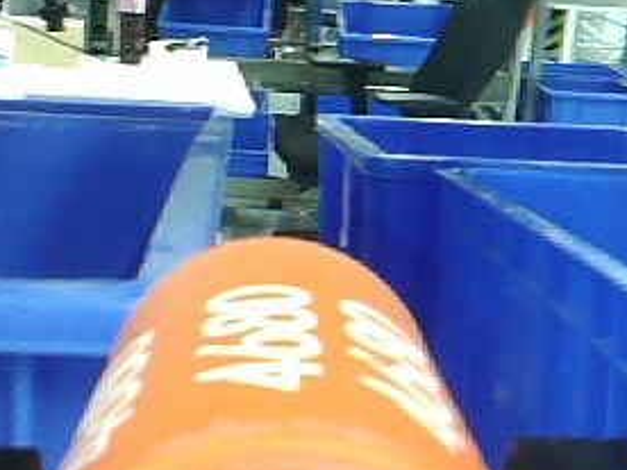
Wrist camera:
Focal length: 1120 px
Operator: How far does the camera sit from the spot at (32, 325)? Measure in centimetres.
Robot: The spot at (32, 325) sits about 27.6 cm away.
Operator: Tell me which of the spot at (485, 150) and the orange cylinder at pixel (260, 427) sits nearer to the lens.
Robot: The orange cylinder at pixel (260, 427) is closer to the camera.
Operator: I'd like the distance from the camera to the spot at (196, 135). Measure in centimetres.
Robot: 66.4 cm, roughly.
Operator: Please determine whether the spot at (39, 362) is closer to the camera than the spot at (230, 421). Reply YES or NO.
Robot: NO
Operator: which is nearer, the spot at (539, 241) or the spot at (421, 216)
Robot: The spot at (539, 241), by the look of it.
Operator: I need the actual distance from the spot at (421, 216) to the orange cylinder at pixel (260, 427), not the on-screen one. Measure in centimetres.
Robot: Approximately 66.5 cm.
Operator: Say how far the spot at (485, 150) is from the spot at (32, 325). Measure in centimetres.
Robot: 89.8 cm or so.
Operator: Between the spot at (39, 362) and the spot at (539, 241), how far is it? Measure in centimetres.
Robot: Best guess: 25.5 cm.
